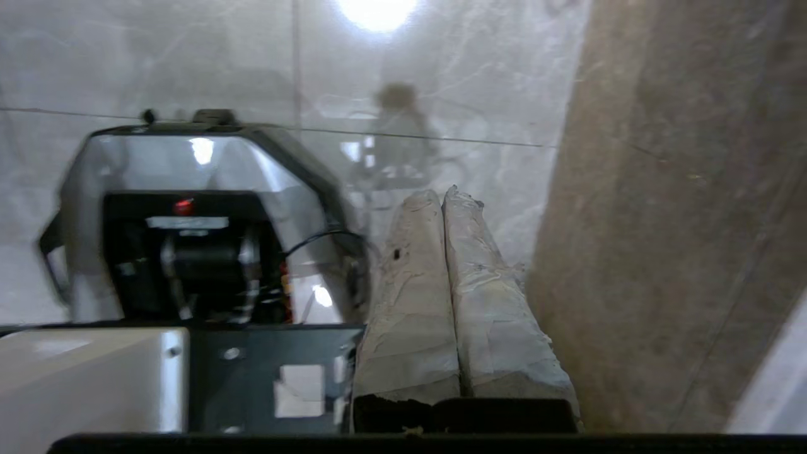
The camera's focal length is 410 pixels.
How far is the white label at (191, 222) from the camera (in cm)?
74.4
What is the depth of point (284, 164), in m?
0.673
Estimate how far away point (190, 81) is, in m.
0.804
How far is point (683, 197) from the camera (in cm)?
52.4
